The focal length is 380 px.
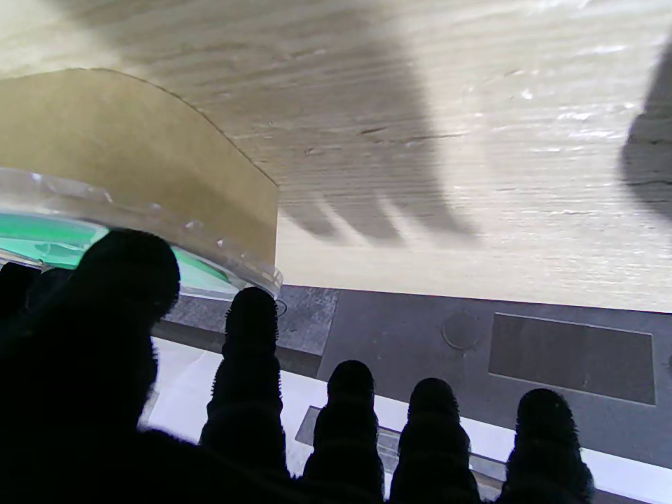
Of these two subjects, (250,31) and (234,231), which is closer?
(250,31)

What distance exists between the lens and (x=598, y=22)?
0.228 ft

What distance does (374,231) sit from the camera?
0.651 feet

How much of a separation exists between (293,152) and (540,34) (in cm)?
7.5

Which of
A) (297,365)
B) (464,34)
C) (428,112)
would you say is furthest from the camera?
(297,365)

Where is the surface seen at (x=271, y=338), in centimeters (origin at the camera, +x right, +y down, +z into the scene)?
(-2.1, 2.8, 12.3)

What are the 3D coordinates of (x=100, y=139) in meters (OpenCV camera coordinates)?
(-0.059, -0.028, 0.091)

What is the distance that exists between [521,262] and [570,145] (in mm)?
119

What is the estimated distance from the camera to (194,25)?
80 millimetres

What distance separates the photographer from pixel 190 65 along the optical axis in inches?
3.61

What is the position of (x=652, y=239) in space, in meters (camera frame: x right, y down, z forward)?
(0.126, -0.005, 0.160)

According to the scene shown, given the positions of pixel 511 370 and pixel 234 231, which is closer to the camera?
pixel 234 231

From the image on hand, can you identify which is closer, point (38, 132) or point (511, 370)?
point (38, 132)

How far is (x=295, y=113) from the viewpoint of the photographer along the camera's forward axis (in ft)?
0.350

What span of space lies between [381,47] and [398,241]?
0.135 meters

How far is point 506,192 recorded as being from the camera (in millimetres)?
136

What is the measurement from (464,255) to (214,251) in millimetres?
152

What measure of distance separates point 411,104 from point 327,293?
0.335 metres

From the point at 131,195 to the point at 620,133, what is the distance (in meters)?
0.121

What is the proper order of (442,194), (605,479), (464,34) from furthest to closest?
(605,479) > (442,194) > (464,34)

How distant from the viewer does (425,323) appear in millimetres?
377

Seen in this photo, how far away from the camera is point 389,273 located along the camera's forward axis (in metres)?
0.291

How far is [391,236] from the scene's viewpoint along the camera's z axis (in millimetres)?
202
